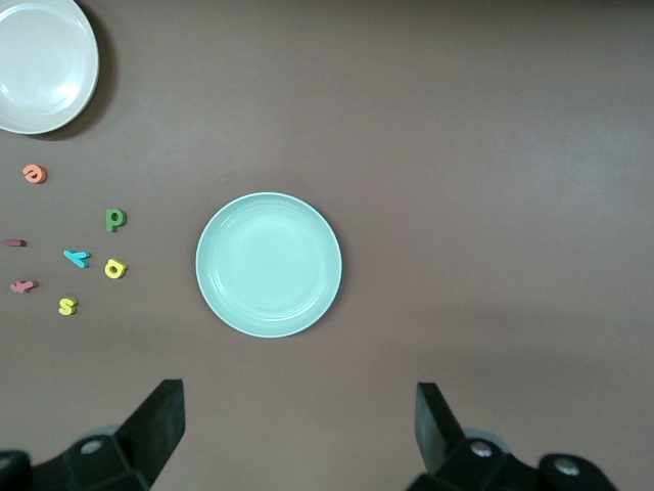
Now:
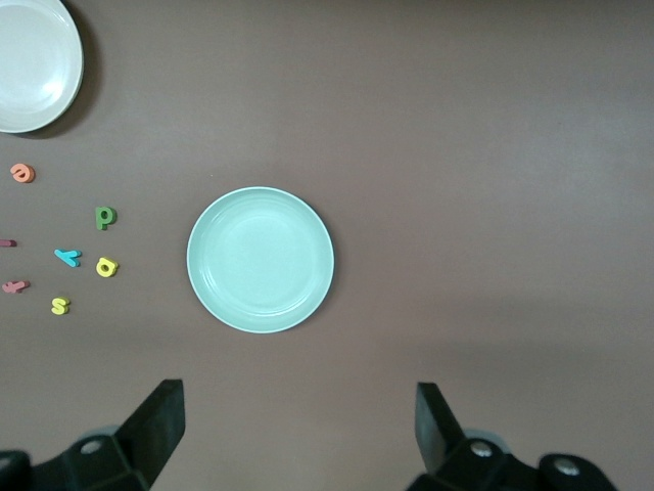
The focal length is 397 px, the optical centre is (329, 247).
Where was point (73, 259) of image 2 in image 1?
[81, 260]
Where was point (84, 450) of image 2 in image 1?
on the gripper
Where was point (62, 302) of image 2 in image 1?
[70, 302]
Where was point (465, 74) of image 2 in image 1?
[474, 86]
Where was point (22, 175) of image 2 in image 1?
[35, 176]
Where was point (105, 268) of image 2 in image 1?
[114, 270]
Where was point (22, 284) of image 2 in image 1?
[31, 284]
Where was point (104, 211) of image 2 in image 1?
[114, 213]
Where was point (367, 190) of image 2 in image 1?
[375, 198]
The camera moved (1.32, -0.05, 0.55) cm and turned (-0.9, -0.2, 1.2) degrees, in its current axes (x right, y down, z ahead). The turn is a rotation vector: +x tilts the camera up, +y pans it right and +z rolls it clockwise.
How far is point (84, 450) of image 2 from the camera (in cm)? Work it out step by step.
In image 1: it moves with the camera, so can't triangulate
Depth by eye ~ 10.3 cm
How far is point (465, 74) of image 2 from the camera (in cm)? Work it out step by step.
In image 1: (474, 86)
Lens distortion: small
Corrected for the turn = (474, 86) rotated by (0.9, 0.2, -1.2) degrees = (473, 75)
Disparity in x = 473 - 465 = 8 px, too small to triangulate
Depth by eye ~ 51.8 cm
